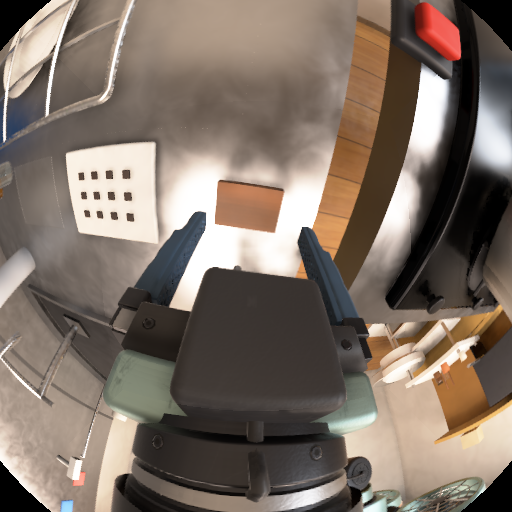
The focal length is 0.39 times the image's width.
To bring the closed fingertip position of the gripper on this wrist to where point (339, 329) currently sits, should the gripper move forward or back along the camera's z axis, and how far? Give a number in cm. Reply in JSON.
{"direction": "back", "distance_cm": 10.1}

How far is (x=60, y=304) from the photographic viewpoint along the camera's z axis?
332 millimetres

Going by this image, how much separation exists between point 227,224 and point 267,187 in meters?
0.060

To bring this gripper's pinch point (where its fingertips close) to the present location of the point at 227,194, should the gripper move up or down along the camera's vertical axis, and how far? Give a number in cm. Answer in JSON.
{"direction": "up", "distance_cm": 4.0}

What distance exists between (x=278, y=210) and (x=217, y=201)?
0.066 meters

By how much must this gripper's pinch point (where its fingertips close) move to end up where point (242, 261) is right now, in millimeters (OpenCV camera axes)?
(-16, 32, 94)

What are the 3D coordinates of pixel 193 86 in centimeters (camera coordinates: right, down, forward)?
(-6.4, -17.2, 14.1)

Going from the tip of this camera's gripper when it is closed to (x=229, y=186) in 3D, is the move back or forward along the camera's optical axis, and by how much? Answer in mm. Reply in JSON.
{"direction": "forward", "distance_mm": 27}

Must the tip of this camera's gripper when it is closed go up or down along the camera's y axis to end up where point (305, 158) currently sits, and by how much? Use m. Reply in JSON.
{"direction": "up", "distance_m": 0.078}

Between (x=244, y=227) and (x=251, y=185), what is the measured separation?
0.048 metres

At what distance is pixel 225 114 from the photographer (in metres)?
0.161

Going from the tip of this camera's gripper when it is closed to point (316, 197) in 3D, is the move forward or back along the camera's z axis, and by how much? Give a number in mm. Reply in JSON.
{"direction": "forward", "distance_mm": 43}

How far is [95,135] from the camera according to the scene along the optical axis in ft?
0.517

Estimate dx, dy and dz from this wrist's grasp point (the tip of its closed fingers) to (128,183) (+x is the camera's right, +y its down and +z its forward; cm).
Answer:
(-14.9, -6.1, 2.2)

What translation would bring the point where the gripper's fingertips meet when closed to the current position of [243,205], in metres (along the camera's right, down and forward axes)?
(-0.011, -0.029, 0.039)

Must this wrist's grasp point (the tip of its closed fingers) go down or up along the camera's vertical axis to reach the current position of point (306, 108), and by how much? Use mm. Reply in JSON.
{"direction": "up", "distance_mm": 123}

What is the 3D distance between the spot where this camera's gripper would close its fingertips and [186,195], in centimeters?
10.0

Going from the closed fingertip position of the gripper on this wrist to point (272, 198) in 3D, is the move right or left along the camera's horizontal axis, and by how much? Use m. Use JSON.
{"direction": "right", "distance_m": 0.020}

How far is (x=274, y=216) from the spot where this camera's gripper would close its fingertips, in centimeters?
5.4

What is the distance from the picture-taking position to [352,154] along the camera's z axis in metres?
0.946
